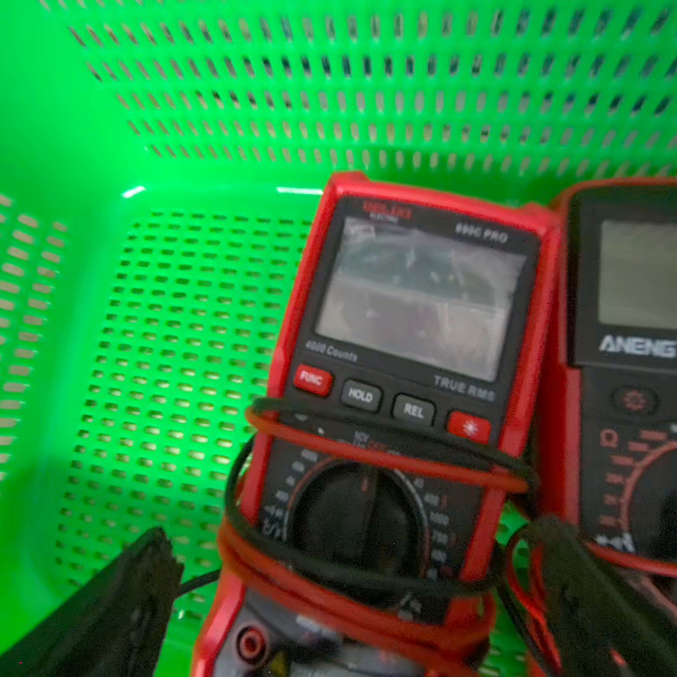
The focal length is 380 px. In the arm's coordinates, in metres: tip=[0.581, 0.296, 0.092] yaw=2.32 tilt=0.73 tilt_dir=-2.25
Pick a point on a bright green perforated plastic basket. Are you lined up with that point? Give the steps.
Bright green perforated plastic basket: at (77, 161)
Spot straight below the gripper: (361, 544)
Gap right in the image: about -0.137 m
Gap up in the image: about 0.143 m
Image right, in the arm's axes = (cos(yaw), sin(yaw)) = (cos(2.32), sin(2.32)) = (-0.681, 0.732)
Image up, in the arm's axes = (-sin(yaw), cos(yaw)) = (-0.732, -0.681)
Move = gap right * image right + gap up * image up = -0.137 * (-0.681, 0.732) + 0.143 * (-0.732, -0.681) = (-0.011, -0.198) m
New position = tip + move = (0.581, 0.296) + (-0.011, -0.198) = (0.570, 0.098) m
Distance to move = sqrt((-0.011)^2 + (-0.198)^2) = 0.198 m
Lined up (within 0.02 m)? 0.198 >= 0.02, so no
